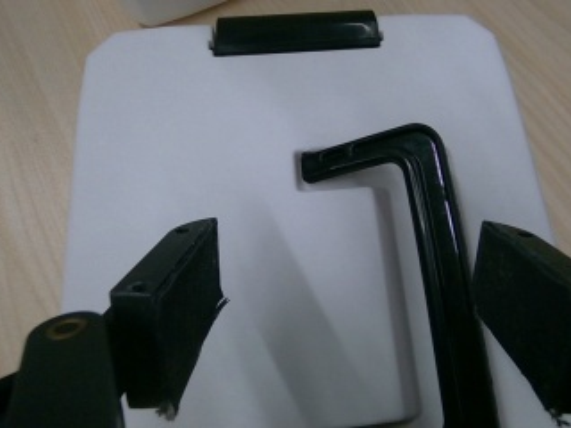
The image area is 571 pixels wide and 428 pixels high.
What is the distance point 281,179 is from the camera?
0.467 ft

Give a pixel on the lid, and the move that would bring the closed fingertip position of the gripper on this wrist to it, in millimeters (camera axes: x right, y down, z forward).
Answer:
[198, 134], offset (-48, -36, 36)

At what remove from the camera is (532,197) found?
13.8 centimetres

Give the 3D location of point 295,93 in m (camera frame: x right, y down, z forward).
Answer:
(0.004, -0.047, 0.151)

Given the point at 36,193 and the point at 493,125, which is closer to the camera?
the point at 493,125

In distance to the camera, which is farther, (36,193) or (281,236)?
(36,193)

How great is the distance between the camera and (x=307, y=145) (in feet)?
0.477

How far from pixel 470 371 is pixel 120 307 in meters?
0.098

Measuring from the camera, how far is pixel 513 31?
0.639 ft

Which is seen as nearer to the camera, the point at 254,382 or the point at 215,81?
the point at 254,382

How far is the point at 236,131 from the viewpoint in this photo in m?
0.148

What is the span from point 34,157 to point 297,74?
0.122 meters

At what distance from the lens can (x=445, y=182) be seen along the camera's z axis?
12.2 cm

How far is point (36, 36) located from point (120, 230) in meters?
0.125

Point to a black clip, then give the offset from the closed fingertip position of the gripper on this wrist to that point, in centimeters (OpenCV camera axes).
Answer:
(293, 32), offset (-1.2, -8.0, 4.6)

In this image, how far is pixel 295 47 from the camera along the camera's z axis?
0.156 m

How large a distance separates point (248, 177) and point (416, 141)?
0.196 feet

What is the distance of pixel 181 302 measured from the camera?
75mm

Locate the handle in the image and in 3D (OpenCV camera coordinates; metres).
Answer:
(429, 223), at (0.047, 0.003, 0.123)

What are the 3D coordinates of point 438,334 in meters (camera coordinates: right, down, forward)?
(0.044, 0.035, 0.110)
